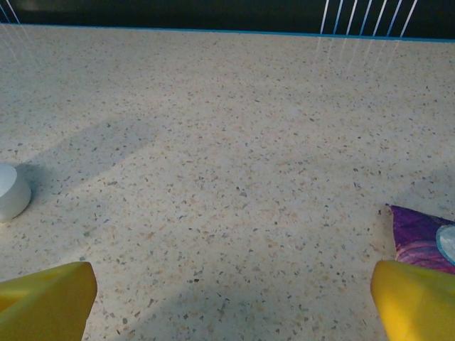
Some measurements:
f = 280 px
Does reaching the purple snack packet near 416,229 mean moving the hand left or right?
right
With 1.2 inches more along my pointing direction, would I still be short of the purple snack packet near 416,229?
yes
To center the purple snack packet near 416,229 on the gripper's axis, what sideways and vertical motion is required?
4.0 inches right; 0.9 inches down
